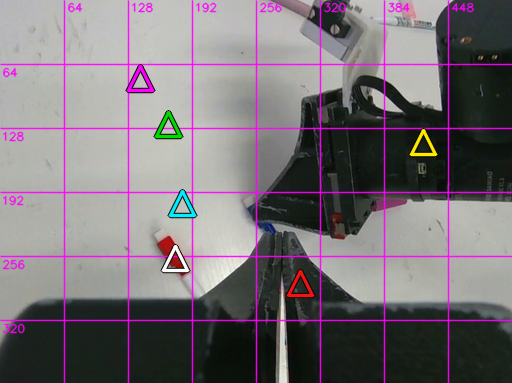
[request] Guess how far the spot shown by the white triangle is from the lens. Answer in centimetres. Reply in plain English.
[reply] Approximately 28 cm.
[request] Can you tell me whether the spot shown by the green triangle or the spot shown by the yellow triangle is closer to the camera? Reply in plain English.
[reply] The spot shown by the yellow triangle is the nearer one.
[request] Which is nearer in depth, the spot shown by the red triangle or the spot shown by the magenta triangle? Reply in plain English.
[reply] The closer one is the spot shown by the red triangle.
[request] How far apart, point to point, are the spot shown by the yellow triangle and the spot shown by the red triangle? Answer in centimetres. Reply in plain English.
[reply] Around 15 cm, point to point.
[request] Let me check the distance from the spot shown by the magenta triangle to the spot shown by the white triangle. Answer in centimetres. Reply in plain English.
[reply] Approximately 17 cm.
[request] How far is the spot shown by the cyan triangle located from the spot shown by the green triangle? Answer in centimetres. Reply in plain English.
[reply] Around 7 cm.
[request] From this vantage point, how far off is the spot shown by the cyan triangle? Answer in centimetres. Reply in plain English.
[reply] 31 cm, roughly.
